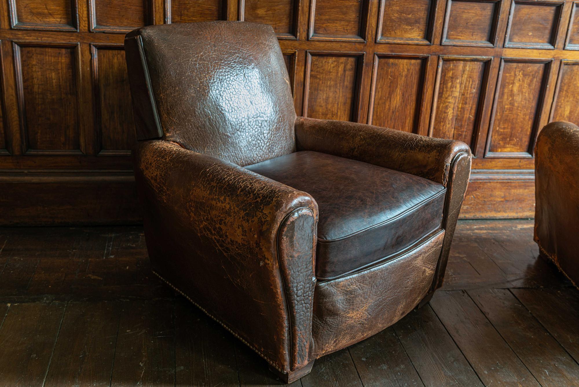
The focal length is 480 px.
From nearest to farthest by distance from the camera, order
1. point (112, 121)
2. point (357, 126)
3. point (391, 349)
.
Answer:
point (391, 349) → point (357, 126) → point (112, 121)

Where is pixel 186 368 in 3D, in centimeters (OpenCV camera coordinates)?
(-28, 47, 127)

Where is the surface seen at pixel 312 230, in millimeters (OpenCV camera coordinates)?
(52, 83, 1066)

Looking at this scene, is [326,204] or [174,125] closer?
[326,204]

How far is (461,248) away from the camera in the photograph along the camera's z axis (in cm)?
201

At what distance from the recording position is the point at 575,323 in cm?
154

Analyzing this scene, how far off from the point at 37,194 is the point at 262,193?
138 cm

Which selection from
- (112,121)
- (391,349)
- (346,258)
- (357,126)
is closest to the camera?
(346,258)

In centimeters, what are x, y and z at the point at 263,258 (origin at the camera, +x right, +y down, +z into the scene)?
(-6, 14, 102)

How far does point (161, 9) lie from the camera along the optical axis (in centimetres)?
185

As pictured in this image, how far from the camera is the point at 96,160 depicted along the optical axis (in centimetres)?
201

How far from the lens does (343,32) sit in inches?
78.9

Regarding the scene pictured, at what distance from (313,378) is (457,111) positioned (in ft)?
4.79

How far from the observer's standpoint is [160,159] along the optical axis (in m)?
1.29

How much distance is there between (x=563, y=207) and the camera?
1605 millimetres

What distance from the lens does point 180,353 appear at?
4.36ft

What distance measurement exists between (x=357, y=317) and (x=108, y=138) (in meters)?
1.32

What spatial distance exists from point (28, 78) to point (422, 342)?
1.74m

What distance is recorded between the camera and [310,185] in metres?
1.31

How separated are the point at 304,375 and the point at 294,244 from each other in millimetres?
444

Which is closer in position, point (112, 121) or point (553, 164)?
point (553, 164)

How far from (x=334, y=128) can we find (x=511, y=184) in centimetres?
111
